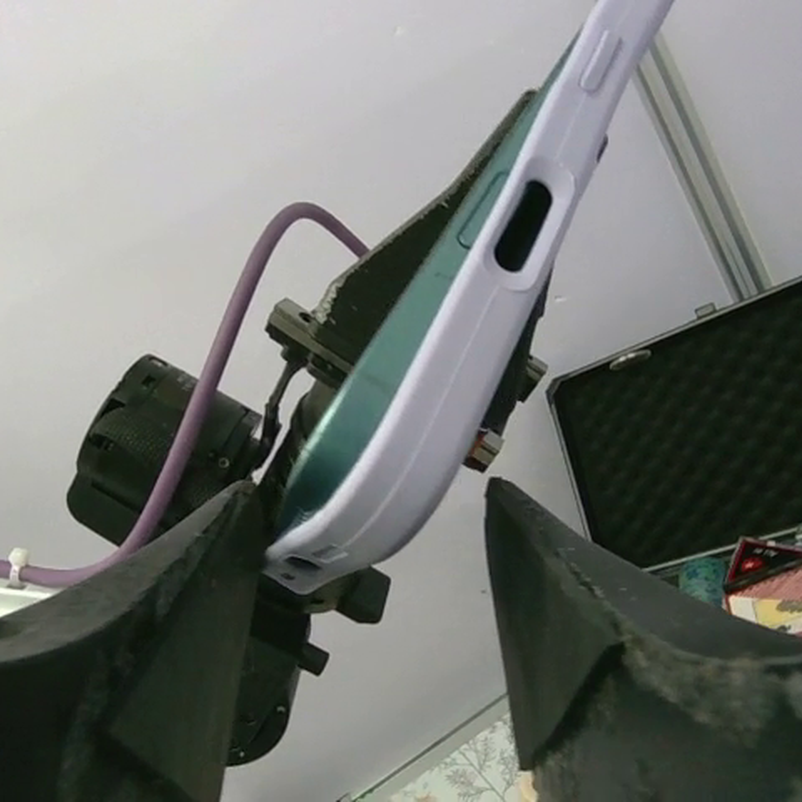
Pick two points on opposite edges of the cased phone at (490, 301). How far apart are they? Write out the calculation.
Actual size ≈ 1.8 cm
Opposite edges: (424, 258), (527, 325)
Size in pixels = sqrt((527 - 424)^2 + (325 - 258)^2) = 123 px
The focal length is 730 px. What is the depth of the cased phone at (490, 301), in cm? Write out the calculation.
Distance = focal length * actual size / size in pixels = 730 * 1.8 / 123 = 10.7 cm
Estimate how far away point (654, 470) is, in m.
0.657
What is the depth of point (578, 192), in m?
0.116
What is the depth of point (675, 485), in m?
0.643
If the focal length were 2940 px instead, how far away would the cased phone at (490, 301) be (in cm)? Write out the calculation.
Distance = focal length * actual size / size in pixels = 2940 * 1.8 / 123 = 43.0 cm
